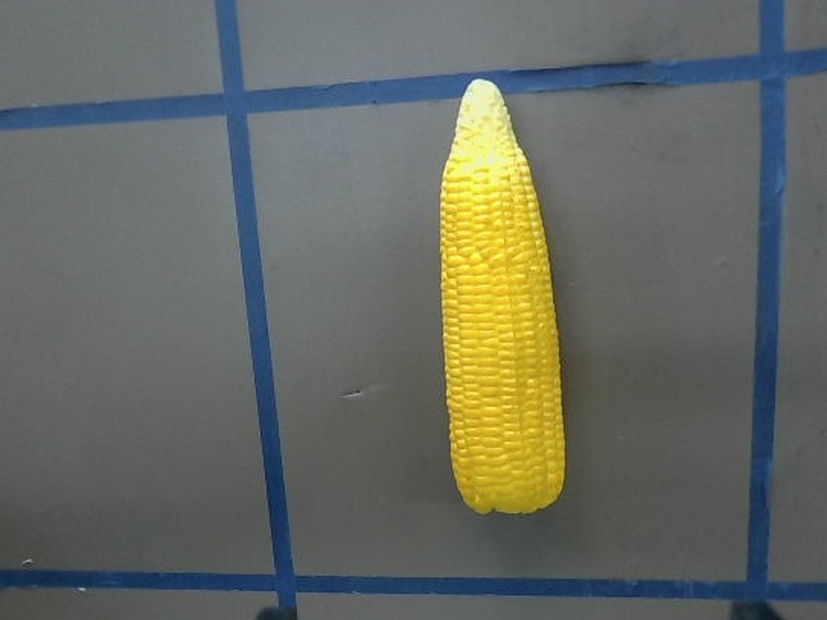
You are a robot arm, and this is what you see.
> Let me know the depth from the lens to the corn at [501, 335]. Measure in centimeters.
Approx. 28.7 cm.
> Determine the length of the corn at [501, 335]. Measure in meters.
Approx. 0.183 m.
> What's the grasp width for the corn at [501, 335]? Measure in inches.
Approx. 1.8 in.
